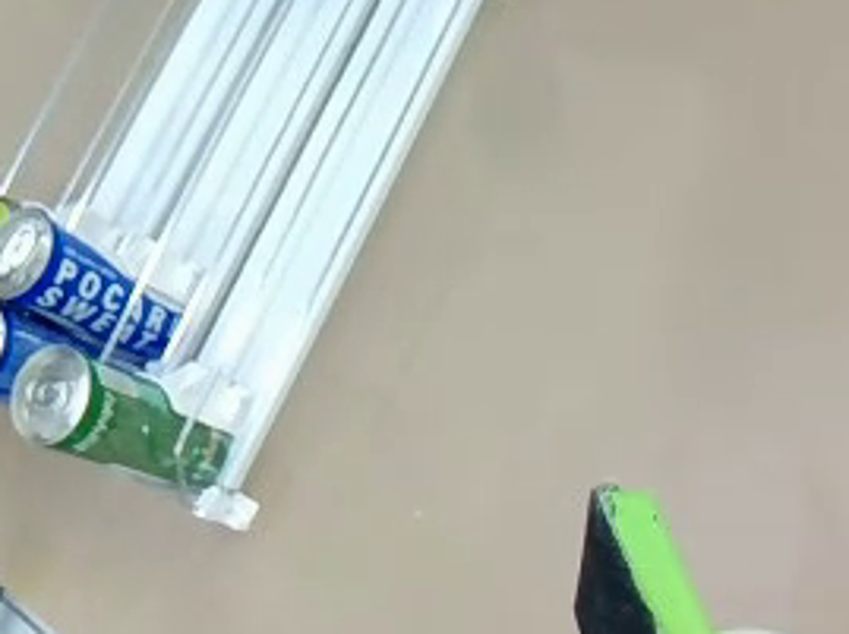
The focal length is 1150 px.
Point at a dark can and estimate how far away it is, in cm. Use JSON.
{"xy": [36, 266], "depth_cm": 60.2}
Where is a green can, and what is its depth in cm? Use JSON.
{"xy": [86, 408], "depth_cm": 54.9}
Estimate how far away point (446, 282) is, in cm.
63.4
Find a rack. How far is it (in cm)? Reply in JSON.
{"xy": [235, 171], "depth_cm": 73.7}
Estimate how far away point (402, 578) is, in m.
0.577
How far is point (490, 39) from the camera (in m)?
0.681
